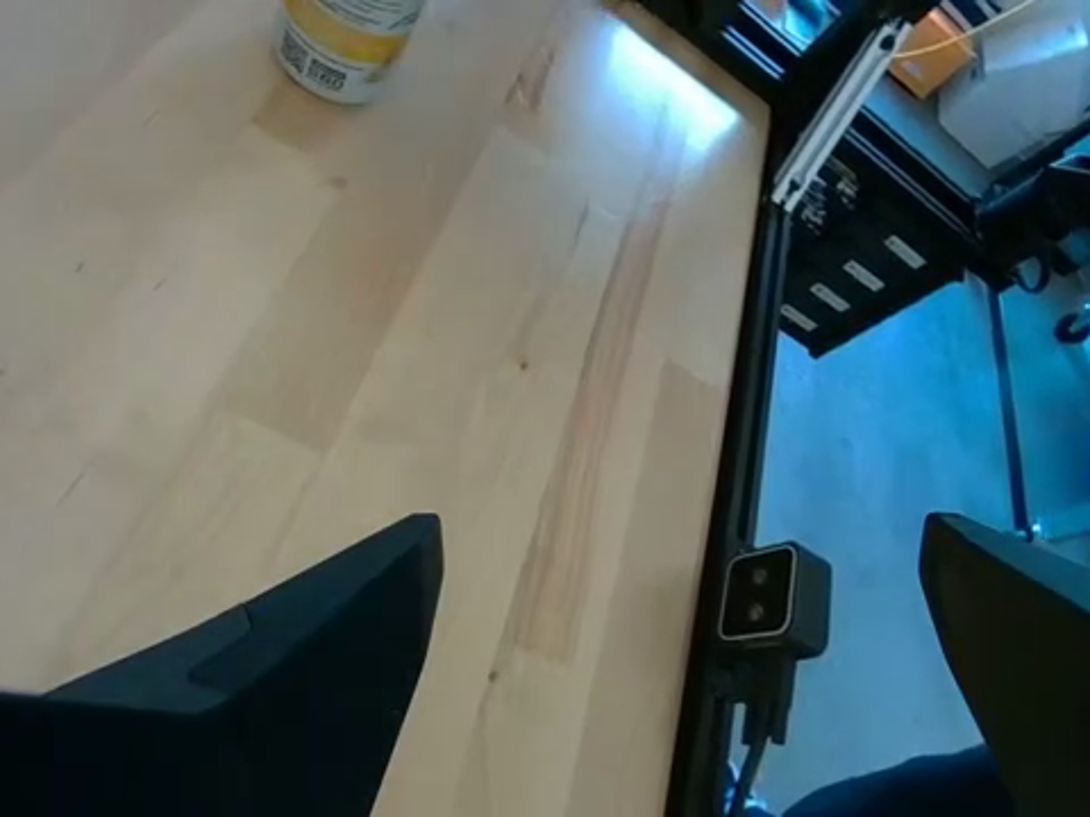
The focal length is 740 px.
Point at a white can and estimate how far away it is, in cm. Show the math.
Pixel: (339, 35)
Edge pixels: (275, 52), (400, 52)
Size in the image = 400 - 275 = 125 px
Actual size ≈ 5.9 cm
Distance = focal length × actual size / size in the image = 740 × 5.9 / 125 = 34.9 cm
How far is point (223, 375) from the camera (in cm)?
28.1
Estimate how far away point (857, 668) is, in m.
1.56
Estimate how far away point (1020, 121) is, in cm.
292.3
